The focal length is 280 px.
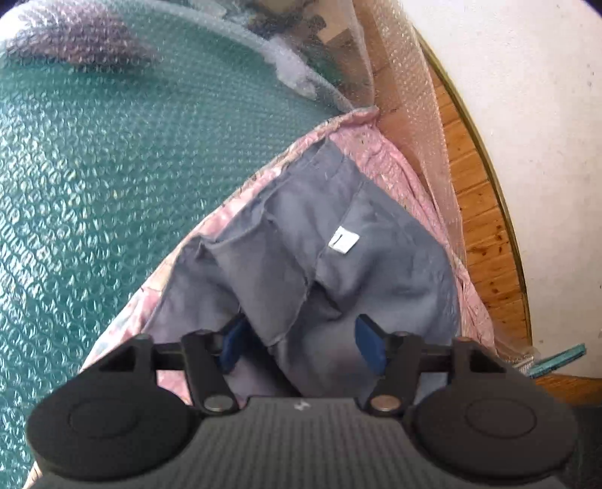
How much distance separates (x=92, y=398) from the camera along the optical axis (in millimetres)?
49

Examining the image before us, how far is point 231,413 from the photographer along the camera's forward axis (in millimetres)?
58

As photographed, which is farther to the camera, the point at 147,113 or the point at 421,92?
the point at 421,92

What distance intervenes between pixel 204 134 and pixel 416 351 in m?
0.238

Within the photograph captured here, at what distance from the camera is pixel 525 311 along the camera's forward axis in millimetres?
810

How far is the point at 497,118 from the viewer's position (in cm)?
47.2

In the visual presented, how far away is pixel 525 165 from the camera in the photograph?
516 millimetres

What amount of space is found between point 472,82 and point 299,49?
0.383 m

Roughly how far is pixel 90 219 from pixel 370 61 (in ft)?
1.571

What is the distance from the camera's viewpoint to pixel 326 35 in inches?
13.81

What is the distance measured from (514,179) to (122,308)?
2.609 feet

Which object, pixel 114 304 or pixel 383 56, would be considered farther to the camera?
pixel 383 56

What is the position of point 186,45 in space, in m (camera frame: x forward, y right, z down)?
(0.217, -0.135, -0.237)

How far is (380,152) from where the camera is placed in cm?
54.9

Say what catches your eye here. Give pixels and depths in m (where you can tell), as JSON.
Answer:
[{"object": "pink patterned cloth", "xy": [380, 156], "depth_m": 0.544}, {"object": "small white tag", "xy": [343, 240]}]

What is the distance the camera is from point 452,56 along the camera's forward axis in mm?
416

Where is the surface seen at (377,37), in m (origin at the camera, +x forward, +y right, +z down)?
(0.340, 0.113, -0.368)

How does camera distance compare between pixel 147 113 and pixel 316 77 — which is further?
pixel 316 77
